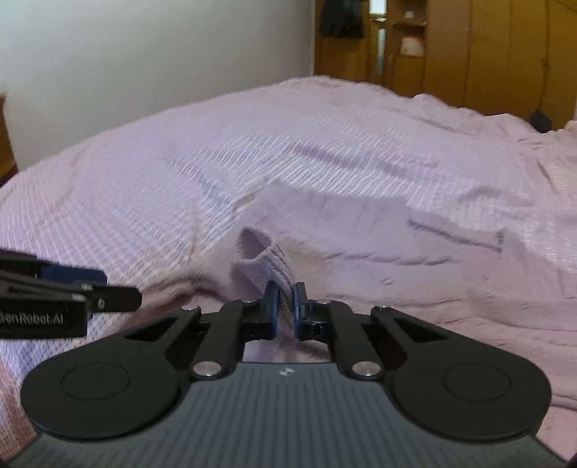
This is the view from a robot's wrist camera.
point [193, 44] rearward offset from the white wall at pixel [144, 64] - 0.8 feet
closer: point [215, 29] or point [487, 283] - Point [487, 283]
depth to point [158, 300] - 0.6 feet
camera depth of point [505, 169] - 1.6 feet
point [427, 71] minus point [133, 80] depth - 2.3 feet
